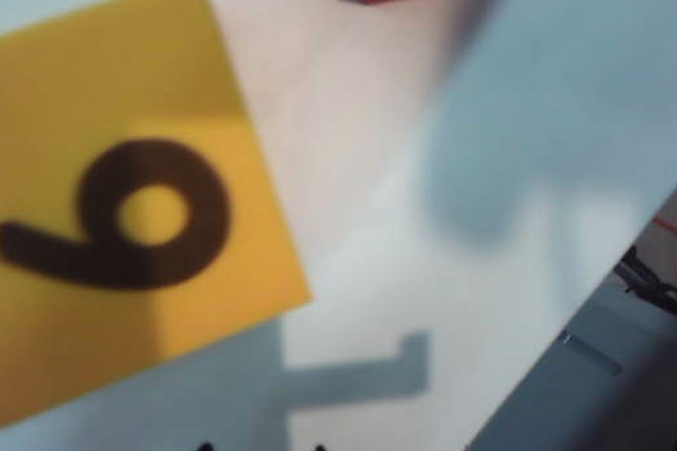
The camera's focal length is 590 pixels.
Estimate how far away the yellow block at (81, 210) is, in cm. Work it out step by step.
True size ≈ 4.9 cm
Opposite edges: (19, 31), (136, 369)
Size in pixels = √((136 - 19)² + (369 - 31)²) = 358 px
Distance = focal length × true size / size in pixels = 590 × 4.9 / 358 = 8.1 cm
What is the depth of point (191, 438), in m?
0.153
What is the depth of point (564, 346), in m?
0.501
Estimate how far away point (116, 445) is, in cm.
14.9
